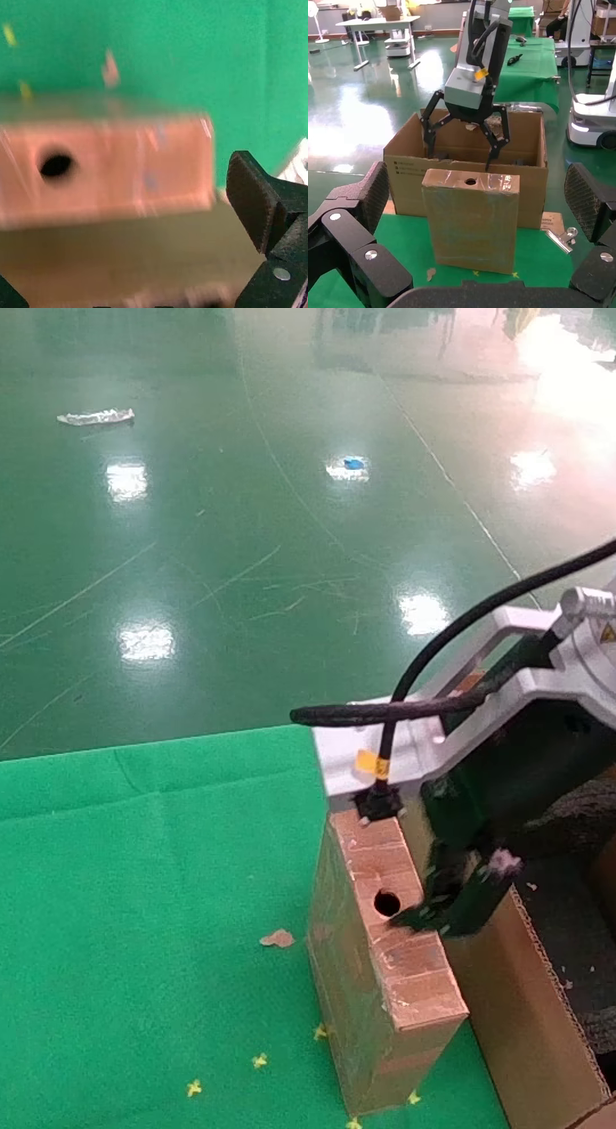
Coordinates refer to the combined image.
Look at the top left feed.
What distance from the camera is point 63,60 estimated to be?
1.251ft

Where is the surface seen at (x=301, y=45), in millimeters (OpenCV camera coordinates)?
(166, -125, 451)

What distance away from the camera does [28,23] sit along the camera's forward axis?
0.363 meters

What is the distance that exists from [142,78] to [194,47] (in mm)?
67

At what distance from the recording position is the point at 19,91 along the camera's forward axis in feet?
1.235

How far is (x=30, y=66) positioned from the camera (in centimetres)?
37.4

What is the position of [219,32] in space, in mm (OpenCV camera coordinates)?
(70, -135, 420)

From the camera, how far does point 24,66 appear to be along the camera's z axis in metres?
0.372

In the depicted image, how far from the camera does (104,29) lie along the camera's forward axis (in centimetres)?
38.6

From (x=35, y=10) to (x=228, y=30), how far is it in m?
0.213

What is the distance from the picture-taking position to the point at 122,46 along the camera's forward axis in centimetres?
39.5

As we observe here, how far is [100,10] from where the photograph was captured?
38.0 cm

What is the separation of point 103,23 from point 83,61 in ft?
0.151

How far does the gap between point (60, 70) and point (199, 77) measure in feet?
0.513
